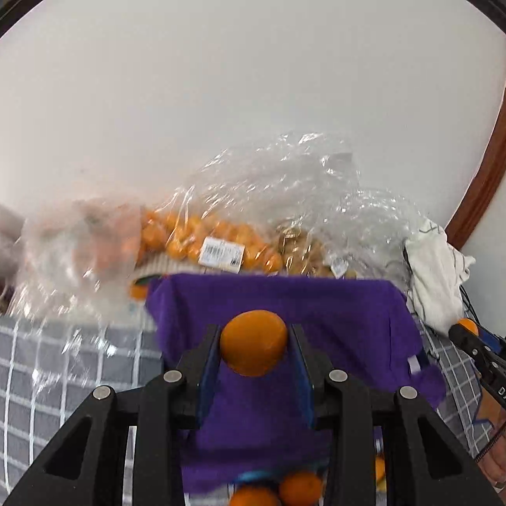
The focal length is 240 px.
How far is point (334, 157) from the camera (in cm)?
35.1
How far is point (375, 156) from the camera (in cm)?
36.3
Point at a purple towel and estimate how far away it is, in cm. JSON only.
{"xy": [362, 324], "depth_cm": 31.0}
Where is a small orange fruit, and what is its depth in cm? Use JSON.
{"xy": [252, 343], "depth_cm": 10.6}
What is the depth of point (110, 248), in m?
0.251
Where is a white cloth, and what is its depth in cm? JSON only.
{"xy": [440, 269], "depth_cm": 32.8}
